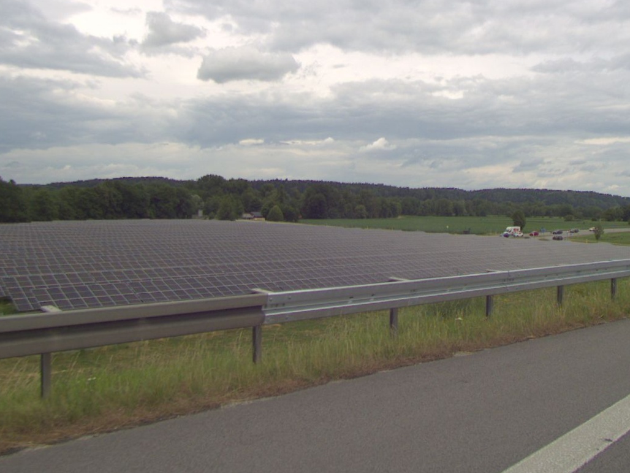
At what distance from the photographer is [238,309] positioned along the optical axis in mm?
62155

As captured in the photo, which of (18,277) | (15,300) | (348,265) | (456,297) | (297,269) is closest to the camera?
(456,297)

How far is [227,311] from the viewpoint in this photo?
6097 centimetres

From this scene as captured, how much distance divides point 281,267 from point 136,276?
18.9 meters

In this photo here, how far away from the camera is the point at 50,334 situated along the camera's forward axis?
48.9 metres

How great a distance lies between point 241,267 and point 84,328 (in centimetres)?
2470

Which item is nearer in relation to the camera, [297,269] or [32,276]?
[32,276]

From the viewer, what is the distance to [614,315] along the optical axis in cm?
904

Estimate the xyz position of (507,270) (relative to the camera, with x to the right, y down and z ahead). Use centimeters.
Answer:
(263, 44, 822)

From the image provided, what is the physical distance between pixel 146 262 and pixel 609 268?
239ft

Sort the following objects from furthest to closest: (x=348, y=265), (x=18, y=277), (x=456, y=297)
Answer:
(x=348, y=265)
(x=18, y=277)
(x=456, y=297)

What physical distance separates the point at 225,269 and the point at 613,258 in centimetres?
6514

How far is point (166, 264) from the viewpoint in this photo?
7868cm

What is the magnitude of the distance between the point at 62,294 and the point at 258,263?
28.6 m

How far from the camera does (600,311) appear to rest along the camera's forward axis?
893 cm

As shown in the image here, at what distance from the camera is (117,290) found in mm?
55233

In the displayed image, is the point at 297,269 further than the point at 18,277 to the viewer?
Yes

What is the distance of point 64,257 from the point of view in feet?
267

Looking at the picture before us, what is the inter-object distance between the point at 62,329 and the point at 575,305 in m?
40.4

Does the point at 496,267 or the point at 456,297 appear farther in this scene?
the point at 496,267

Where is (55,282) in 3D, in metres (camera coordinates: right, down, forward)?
(-25.21, 4.26, 60.41)

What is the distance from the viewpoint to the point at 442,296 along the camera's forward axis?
7474 millimetres

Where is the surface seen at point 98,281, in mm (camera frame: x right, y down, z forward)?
(-21961, 4338, 63019)
